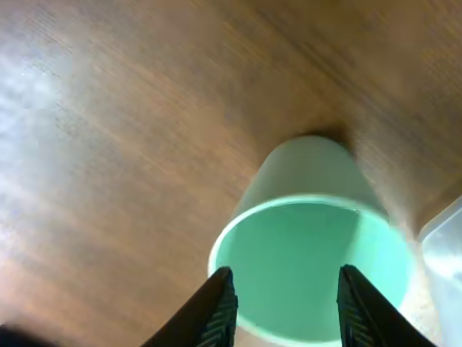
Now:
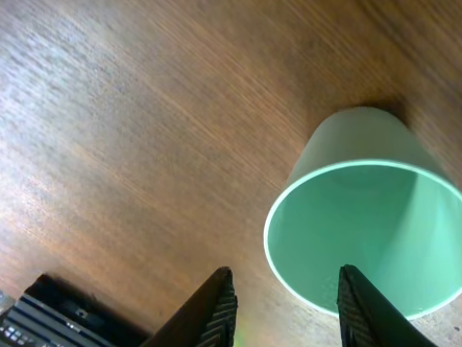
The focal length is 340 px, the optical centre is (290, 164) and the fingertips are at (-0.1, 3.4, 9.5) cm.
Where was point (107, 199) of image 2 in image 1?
[65, 241]
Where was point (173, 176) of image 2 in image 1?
[130, 214]
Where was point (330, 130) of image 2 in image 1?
[278, 160]
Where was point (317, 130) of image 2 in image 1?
[267, 159]
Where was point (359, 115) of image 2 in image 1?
[304, 144]
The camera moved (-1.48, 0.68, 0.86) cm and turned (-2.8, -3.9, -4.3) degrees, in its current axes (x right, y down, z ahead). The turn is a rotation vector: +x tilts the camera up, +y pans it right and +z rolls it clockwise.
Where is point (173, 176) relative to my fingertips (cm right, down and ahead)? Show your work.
Match in image 1: (130, 214)
Lens distortion: small, but the shift is too small to rely on once the turn is undone
Depth ≈ 22.4 cm
Right of the camera = (x - centre x) × depth / focal length = (173 - 290) × 22.4 / 340 = -7.7 cm
Down from the camera = (y - centre y) × depth / focal length = (176 - 164) × 22.4 / 340 = 0.8 cm
From the fingertips = (right, down, depth) - fingertips = (-7.7, 0.8, 22.4) - (-0.1, 3.4, 9.5) = (-7.6, -2.6, 12.9) cm
Would the fingertips close on that exact spot? no
